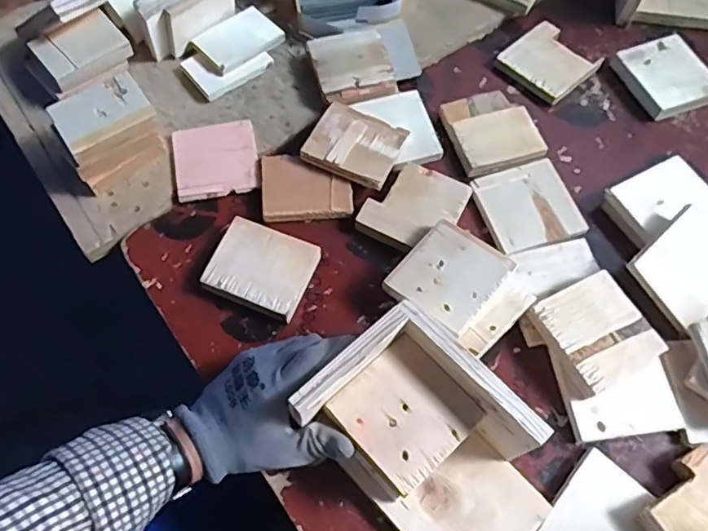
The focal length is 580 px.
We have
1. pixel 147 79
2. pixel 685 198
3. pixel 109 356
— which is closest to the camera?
pixel 685 198

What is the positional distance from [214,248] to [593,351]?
352 mm

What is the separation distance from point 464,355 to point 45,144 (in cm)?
47.8

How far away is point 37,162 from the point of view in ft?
1.925

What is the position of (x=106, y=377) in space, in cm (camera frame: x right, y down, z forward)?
(-53.1, 24.0, 119.7)

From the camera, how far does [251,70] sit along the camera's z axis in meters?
0.658

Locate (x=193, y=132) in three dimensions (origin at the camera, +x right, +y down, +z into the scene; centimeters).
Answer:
(-17.5, -14.5, 62.2)

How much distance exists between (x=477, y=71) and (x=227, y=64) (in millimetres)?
288

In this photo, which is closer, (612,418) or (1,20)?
(612,418)

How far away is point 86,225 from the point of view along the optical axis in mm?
564

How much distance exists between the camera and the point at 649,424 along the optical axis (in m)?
0.508

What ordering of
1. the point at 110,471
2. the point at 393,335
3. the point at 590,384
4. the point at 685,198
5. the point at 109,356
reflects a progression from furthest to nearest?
the point at 109,356, the point at 685,198, the point at 590,384, the point at 393,335, the point at 110,471

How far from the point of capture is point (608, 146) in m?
0.645

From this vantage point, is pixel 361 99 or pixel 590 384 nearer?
pixel 590 384

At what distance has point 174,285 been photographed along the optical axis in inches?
21.47

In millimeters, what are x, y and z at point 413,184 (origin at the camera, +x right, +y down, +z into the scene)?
(59, -81, 593)

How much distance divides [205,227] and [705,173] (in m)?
0.521

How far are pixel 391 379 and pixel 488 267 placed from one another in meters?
0.145

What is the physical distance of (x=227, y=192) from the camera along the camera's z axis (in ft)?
1.934

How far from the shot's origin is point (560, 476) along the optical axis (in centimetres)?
49.3

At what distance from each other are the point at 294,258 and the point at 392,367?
15.3 centimetres

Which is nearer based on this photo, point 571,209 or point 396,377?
point 396,377

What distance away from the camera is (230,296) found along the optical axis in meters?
0.531
